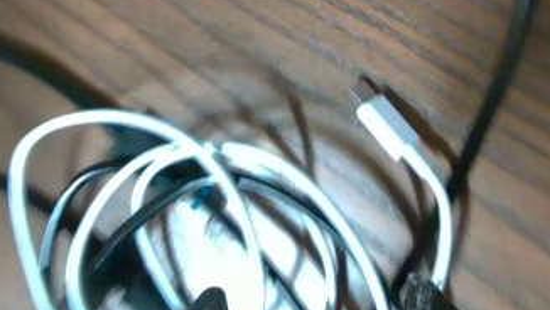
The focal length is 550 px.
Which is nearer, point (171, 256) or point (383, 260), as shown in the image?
point (383, 260)

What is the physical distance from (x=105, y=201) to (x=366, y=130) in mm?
93

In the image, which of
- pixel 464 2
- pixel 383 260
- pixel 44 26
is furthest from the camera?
pixel 44 26

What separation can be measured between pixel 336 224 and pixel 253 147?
0.035 meters

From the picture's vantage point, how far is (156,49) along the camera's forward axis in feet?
0.575

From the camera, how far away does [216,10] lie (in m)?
0.166

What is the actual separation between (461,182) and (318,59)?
54mm

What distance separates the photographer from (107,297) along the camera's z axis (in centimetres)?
20.0

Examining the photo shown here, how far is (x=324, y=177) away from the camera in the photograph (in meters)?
0.165

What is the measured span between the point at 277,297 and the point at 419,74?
0.274 feet

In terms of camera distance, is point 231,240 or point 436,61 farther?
point 231,240

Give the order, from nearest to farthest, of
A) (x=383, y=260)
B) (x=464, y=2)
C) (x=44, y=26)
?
(x=464, y=2)
(x=383, y=260)
(x=44, y=26)

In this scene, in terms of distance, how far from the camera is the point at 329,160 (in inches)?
6.43

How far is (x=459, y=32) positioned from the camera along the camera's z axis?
0.474 feet

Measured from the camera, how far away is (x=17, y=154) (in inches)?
7.85

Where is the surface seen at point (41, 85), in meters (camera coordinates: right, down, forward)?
(-0.080, -0.024, 0.192)

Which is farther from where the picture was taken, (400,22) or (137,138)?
(137,138)

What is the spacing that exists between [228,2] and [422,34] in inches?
2.29

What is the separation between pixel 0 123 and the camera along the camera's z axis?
0.201 m

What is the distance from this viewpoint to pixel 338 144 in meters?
0.162

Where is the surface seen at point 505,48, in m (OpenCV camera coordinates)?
(0.061, -0.028, 0.141)

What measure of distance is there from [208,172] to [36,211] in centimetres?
7.5

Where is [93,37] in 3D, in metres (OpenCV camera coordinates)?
(-0.059, -0.039, 0.182)
